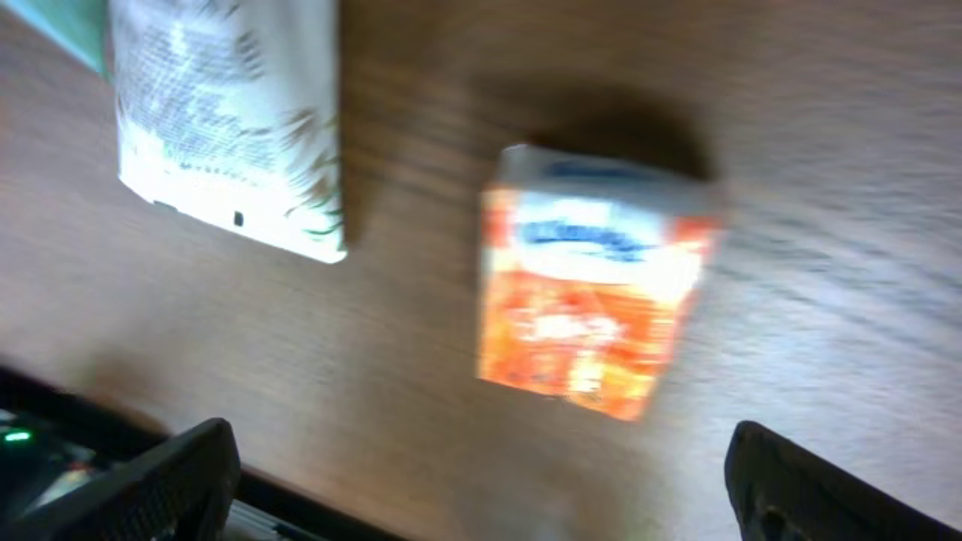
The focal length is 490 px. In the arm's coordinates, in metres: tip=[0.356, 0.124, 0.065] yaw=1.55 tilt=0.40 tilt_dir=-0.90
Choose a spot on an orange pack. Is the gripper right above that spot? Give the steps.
Orange pack: pixel (598, 224)
Where the gripper would land: (532, 294)
Error right in the picture ≈ 0.013 m
Error up in the picture ≈ 0.024 m
Picture right, in the arm's axes = (cos(yaw), sin(yaw)) = (cos(1.55), sin(1.55)) = (0.021, 1.000)
Picture up, in the arm's axes = (-sin(yaw), cos(yaw)) = (-1.000, 0.021)
Move = error right * picture right + error up * picture up = 0.013 * (0.021, 1.000) + 0.024 * (-1.000, 0.021) = (-0.024, 0.014) m
Target = tip + move = (0.356, 0.124) + (-0.024, 0.014) = (0.332, 0.138) m
Length of the move = sqrt((-0.024)^2 + 0.014^2) = 0.028 m
Lined up (within 0.02 m)? 0.028 >= 0.02, so no
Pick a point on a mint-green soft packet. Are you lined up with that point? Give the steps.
Mint-green soft packet: pixel (78, 24)
Where the gripper would land: (532, 294)
Error right in the picture ≈ -0.120 m
Error up in the picture ≈ 0.059 m
Picture right, in the arm's axes = (cos(yaw), sin(yaw)) = (cos(1.55), sin(1.55)) = (0.021, 1.000)
Picture up, in the arm's axes = (-sin(yaw), cos(yaw)) = (-1.000, 0.021)
Move = error right * picture right + error up * picture up = -0.120 * (0.021, 1.000) + 0.059 * (-1.000, 0.021) = (-0.062, -0.119) m
Target = tip + move = (0.356, 0.124) + (-0.062, -0.119) = (0.294, 0.005) m
Length of the move = sqrt((-0.062)^2 + (-0.119)^2) = 0.134 m
Lined up (within 0.02 m)? 0.134 >= 0.02, so no
